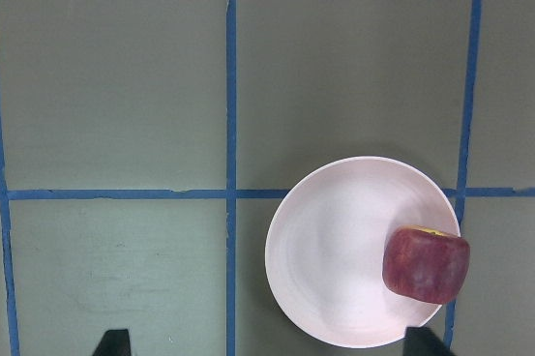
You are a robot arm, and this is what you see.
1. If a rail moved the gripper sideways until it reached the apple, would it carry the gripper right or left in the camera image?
right
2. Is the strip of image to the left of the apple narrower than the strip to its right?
no
